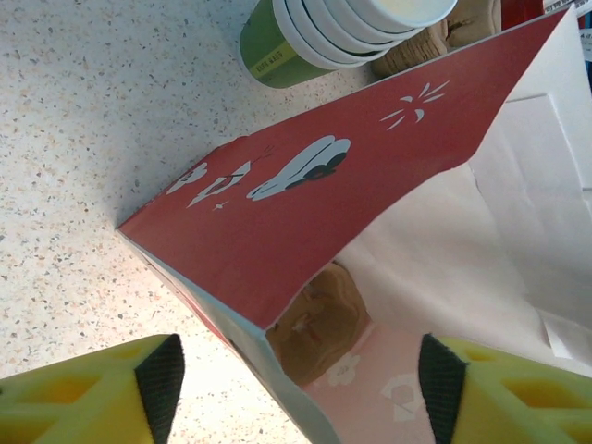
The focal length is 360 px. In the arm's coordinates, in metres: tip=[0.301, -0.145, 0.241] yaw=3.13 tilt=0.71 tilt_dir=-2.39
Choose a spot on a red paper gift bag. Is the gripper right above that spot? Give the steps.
Red paper gift bag: pixel (351, 185)
Spot straight below the gripper: (152, 262)
Error right in the image ≈ 0.008 m
Error up in the image ≈ 0.043 m
Image right, in the arm's axes = (cos(yaw), sin(yaw)) = (cos(3.13), sin(3.13)) = (-1.000, 0.012)
Image up, in the arm's axes = (-sin(yaw), cos(yaw)) = (-0.012, -1.000)
Move = error right × image right + error up × image up = 0.008 × (-1.000, 0.012) + 0.043 × (-0.012, -1.000) = (-0.009, -0.043) m
Goal = tip + move = (0.301, -0.145) + (-0.009, -0.043) = (0.292, -0.188) m
Distance to move = √((-0.009)² + (-0.043)²) = 0.044 m
Lined up (within 0.02 m)? 0.044 ≥ 0.02, so no
